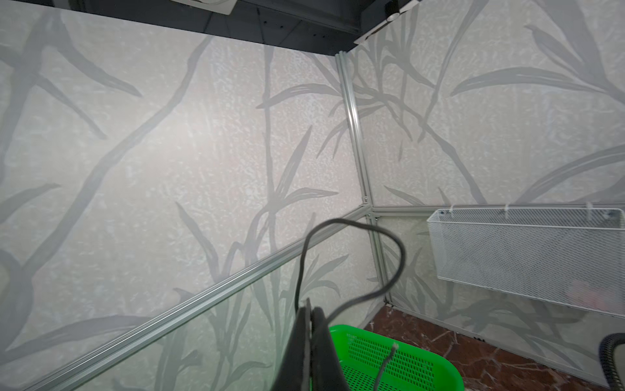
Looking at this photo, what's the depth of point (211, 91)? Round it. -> around 53 centimetres
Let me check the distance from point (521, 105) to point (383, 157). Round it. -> around 38 centimetres
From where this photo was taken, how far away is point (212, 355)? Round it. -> around 51 centimetres
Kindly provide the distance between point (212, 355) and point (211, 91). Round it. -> around 59 centimetres
